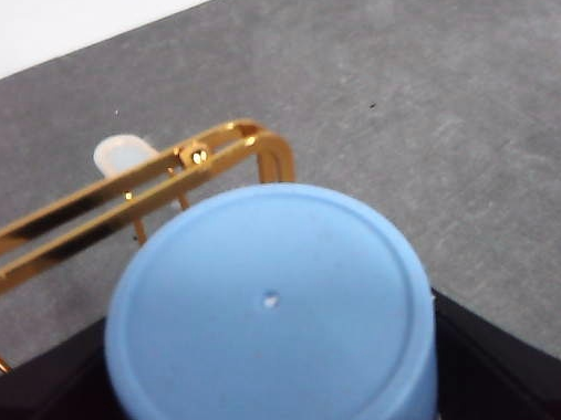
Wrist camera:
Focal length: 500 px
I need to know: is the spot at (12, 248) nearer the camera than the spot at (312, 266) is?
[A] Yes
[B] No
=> [B]
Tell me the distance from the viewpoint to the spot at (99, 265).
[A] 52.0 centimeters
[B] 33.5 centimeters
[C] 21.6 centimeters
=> [B]
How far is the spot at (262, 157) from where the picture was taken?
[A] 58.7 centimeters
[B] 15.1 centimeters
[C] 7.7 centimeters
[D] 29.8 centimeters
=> [B]
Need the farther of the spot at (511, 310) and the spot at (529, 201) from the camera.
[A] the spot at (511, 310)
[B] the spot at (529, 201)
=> [B]
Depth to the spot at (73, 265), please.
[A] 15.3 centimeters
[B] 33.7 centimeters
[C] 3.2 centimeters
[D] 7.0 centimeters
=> [B]
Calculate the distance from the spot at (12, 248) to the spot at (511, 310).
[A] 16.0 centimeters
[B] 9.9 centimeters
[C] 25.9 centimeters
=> [C]
